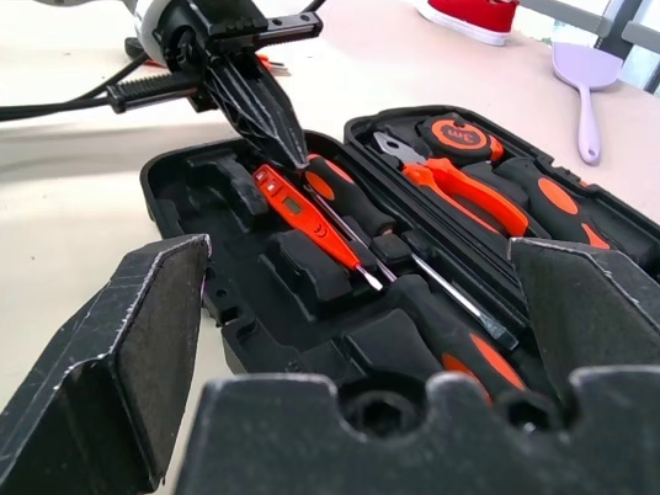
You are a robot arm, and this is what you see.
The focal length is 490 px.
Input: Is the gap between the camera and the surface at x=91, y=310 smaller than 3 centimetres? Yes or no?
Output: no
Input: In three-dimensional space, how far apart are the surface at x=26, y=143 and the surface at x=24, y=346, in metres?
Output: 0.171
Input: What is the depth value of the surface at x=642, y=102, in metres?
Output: 0.592
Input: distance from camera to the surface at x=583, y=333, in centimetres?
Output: 7.4
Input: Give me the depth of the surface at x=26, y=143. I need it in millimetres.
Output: 316
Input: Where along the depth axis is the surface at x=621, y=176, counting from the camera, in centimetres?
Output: 42.7
